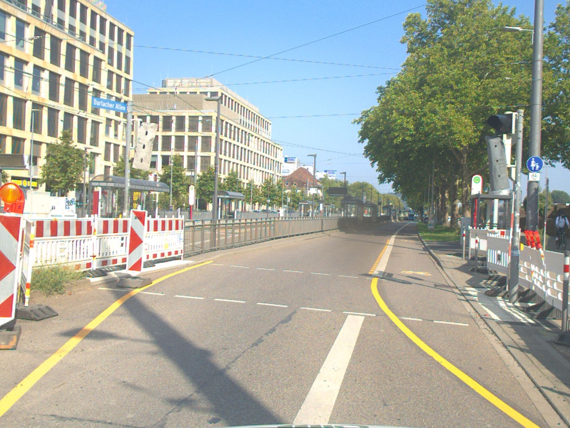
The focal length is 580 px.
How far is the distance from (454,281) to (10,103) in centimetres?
5299

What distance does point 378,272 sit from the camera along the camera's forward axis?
16.8m

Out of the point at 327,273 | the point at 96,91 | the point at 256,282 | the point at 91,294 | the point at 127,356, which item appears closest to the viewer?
the point at 127,356

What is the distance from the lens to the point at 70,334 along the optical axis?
22.0ft

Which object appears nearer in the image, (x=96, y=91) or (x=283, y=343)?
(x=283, y=343)

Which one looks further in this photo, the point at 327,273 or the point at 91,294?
the point at 327,273

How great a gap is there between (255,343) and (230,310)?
80.6 inches

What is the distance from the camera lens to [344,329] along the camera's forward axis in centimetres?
810

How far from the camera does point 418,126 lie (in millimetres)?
38681

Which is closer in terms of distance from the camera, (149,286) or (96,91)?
(149,286)

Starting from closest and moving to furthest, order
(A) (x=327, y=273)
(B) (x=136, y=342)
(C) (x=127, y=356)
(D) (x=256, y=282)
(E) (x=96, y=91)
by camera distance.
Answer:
(C) (x=127, y=356) < (B) (x=136, y=342) < (D) (x=256, y=282) < (A) (x=327, y=273) < (E) (x=96, y=91)

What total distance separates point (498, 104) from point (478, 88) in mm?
6919

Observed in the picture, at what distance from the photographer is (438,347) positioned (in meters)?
7.11

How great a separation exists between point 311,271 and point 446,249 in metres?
15.5

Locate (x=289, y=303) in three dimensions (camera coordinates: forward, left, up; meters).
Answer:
(10.17, -0.07, -1.50)

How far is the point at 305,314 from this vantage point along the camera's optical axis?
9.21 meters

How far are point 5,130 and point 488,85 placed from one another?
147ft

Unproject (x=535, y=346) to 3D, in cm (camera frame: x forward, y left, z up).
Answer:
(747, -326, -164)

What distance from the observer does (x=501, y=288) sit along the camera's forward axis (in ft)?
45.2

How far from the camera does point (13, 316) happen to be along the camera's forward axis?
5939 millimetres

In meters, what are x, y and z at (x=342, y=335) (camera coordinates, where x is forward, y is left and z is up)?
(7.65, -0.76, -1.54)

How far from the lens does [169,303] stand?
957 cm

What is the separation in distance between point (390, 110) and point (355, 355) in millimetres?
36500
